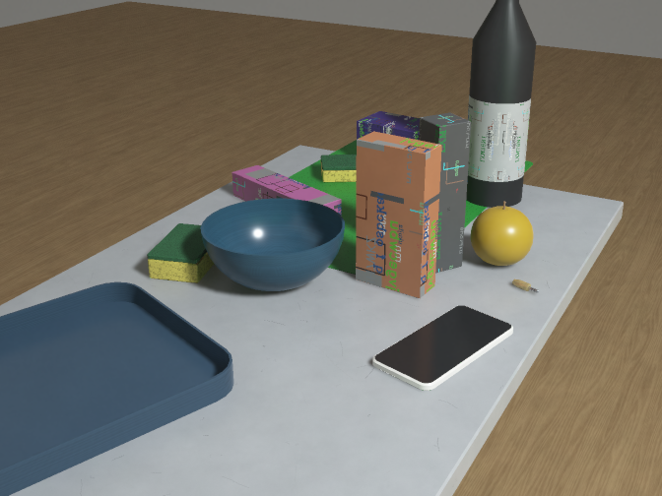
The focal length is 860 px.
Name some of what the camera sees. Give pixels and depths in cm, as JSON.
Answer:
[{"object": "bowl", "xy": [273, 237], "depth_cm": 109.1}, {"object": "phone", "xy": [442, 347], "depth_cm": 87.8}, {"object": "box", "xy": [397, 213], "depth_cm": 96.3}, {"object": "sponge", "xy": [180, 256], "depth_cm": 102.5}]

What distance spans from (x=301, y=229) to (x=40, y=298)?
319 mm

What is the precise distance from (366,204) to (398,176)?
0.059 m

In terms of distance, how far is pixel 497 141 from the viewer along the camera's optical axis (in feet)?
3.925

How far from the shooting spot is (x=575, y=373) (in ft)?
6.726

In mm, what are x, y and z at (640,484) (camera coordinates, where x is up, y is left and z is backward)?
(-475, -621, -1686)

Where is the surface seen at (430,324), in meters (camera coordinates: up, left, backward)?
(-0.083, -0.107, -0.922)

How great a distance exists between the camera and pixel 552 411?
6.270 ft

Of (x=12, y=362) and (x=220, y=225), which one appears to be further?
(x=220, y=225)

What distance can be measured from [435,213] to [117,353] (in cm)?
37.8

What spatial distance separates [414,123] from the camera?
4.555ft

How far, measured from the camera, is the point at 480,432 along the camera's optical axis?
2.526 ft

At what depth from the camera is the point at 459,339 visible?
2.931 feet

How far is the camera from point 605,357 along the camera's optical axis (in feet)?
6.928

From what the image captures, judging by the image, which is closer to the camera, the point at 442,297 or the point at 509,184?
the point at 442,297

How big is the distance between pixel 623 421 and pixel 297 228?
1.124 meters

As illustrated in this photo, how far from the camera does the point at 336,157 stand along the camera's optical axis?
1.362 meters
